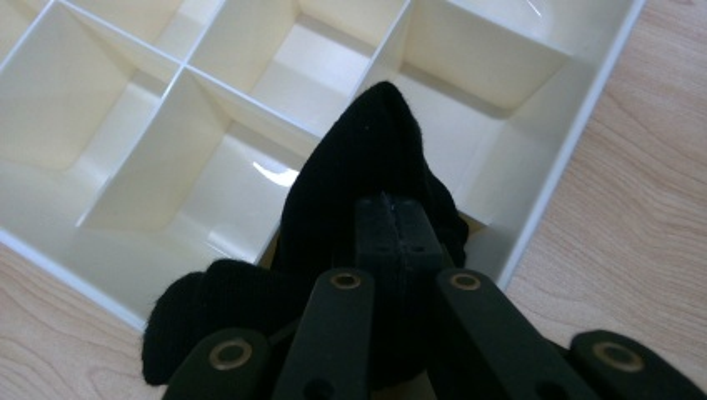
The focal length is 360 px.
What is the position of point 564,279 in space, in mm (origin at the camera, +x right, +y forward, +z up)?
(90, 153, -34)

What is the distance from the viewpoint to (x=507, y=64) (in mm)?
137

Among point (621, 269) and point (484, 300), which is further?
point (621, 269)

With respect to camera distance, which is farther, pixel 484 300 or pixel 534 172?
pixel 534 172

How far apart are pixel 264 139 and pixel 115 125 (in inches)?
2.87

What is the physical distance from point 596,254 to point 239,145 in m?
0.16

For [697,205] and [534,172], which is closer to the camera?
[534,172]

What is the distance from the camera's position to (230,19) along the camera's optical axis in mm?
133

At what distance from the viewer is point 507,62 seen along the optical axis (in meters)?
0.14

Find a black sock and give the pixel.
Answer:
(367,175)

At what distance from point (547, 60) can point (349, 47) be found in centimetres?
8.8

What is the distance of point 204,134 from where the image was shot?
0.15 meters

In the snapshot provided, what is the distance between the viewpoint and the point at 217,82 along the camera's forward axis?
12.2cm

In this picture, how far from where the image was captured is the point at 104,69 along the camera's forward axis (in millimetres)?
159

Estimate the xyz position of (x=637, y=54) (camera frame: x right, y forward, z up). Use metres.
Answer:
(0.132, 0.167, 0.068)

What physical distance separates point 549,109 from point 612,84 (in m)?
0.08

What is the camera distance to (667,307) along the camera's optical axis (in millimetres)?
149

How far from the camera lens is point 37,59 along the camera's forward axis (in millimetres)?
133
